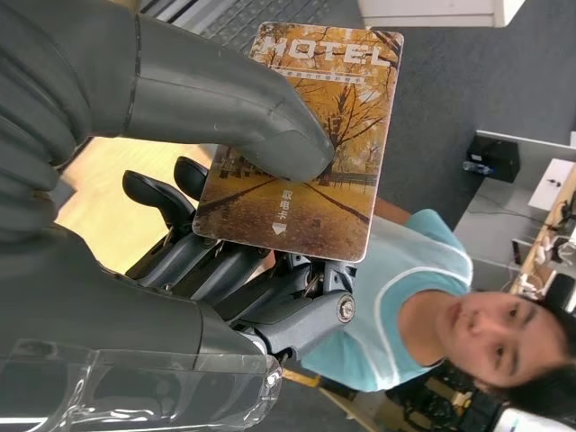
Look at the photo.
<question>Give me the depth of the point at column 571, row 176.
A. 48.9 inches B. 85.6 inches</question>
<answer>B</answer>
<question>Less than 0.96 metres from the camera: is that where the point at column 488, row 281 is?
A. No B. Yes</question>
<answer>A</answer>
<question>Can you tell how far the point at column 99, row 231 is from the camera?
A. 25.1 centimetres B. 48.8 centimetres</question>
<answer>B</answer>
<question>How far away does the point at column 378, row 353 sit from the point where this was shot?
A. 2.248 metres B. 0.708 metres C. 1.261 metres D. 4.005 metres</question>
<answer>B</answer>
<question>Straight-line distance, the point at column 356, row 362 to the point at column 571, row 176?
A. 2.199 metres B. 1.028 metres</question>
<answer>A</answer>
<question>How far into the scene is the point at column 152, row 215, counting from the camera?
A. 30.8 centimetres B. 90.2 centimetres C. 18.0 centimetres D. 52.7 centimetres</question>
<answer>D</answer>
